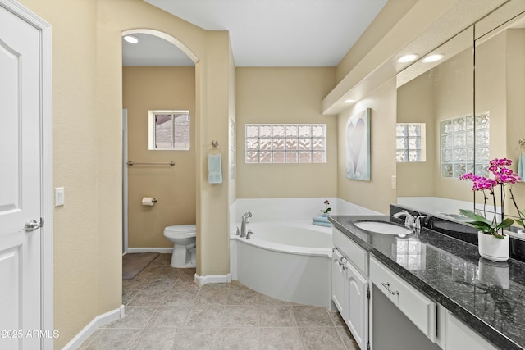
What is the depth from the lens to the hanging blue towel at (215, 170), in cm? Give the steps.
Edges: (214, 153), (215, 184)
Actual size parallel to the image plane ~ 32.0 cm
Apparent size = sqrt((215 - 214)**2 + (184 - 153)**2) = 31 px
Focal length ~ 240 px
Depth = focal length * actual size / apparent size = 240 * 32.0 / 31 = 247.7 cm
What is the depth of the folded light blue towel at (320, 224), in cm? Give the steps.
Edges: (312, 223), (331, 225)
Actual size parallel to the image plane ~ 25.6 cm
Apparent size = sqrt((331 - 312)**2 + (225 - 223)**2) = 19 px
Depth = focal length * actual size / apparent size = 240 * 25.6 / 19 = 323.4 cm
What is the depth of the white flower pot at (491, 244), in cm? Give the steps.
Edges: (477, 245), (509, 245)
Actual size parallel to the image plane ~ 14.6 cm
Apparent size = 509 - 477 = 32 px
Depth = focal length * actual size / apparent size = 240 * 14.6 / 32 = 109.5 cm
